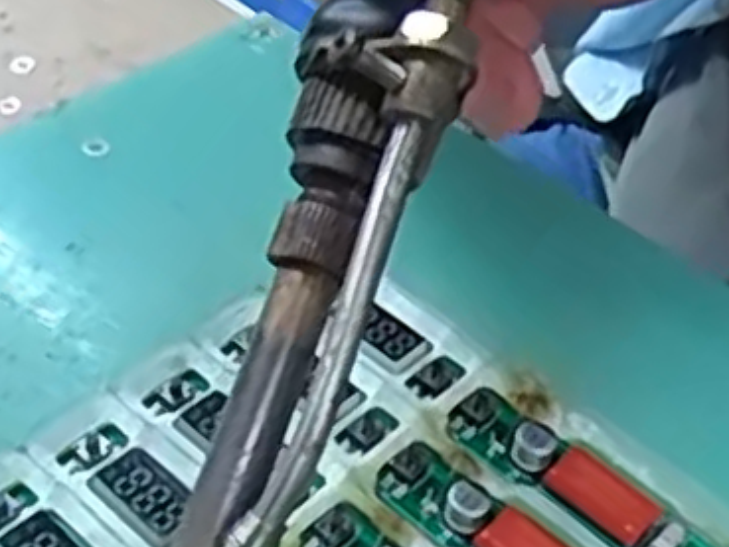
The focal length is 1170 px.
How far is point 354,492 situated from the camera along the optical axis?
175 mm

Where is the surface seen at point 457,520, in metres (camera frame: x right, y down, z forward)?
(0.014, 0.037, 0.175)

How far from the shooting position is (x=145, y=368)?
0.187 meters

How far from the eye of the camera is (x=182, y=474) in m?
0.176

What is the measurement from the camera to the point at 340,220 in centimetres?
15.1

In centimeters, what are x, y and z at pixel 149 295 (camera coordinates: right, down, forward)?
(-3.7, 0.4, 19.8)

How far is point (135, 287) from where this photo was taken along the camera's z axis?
0.200 m

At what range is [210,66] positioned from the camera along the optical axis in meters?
0.249

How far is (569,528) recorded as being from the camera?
0.576ft

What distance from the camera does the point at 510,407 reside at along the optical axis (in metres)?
0.191

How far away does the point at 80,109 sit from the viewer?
231mm

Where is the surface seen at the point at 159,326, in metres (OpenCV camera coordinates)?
(-0.034, 0.009, 0.193)
